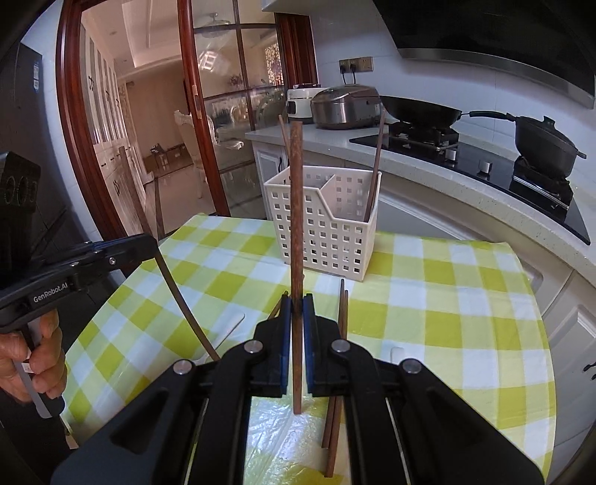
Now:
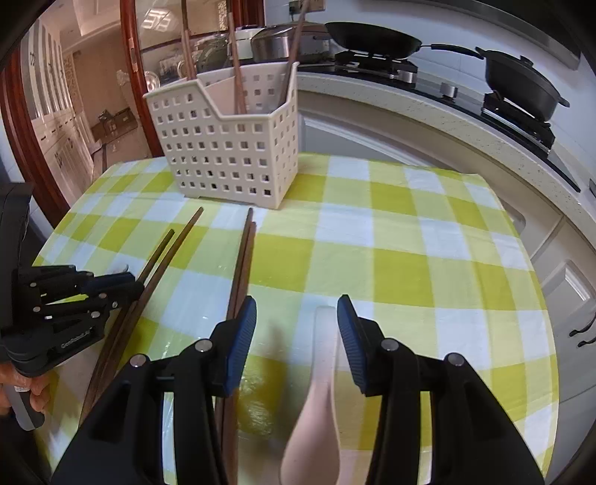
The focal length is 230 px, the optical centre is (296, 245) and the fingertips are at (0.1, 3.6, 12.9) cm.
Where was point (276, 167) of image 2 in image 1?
[366, 255]
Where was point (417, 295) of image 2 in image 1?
[452, 340]
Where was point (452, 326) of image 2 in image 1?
[473, 360]
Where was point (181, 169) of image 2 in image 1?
[288, 244]
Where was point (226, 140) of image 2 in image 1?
[333, 233]
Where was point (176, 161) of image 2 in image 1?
[284, 237]
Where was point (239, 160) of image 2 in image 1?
[340, 247]
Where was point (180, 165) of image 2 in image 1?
[287, 241]
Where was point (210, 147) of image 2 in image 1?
[319, 235]
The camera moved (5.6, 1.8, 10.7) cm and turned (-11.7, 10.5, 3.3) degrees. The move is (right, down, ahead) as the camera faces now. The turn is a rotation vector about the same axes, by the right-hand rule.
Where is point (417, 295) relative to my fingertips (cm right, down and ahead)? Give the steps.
Match in image 1: (452, 340)
Lens distortion: too large to triangulate
Estimated depth ≈ 17.2 cm
Right of the camera ≈ 10.2 cm
Down from the camera ≈ 4.2 cm
From the fingertips = (right, down, depth) - fingertips = (10.2, 4.2, 17.2) - (0.1, 3.6, 12.9) = (10.1, 0.6, 4.3) cm
Is that point where the fingertips would close? no
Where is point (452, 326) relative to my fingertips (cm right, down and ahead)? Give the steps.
Match in image 1: (473, 360)
Lens distortion: too large to triangulate
Estimated depth ≈ 15.0 cm
Right of the camera ≈ 12.9 cm
Down from the camera ≈ 6.7 cm
From the fingertips = (right, down, depth) - fingertips = (12.9, 6.7, 15.0) - (0.1, 3.6, 12.9) = (12.8, 3.1, 2.1) cm
Is that point where the fingertips would close? no
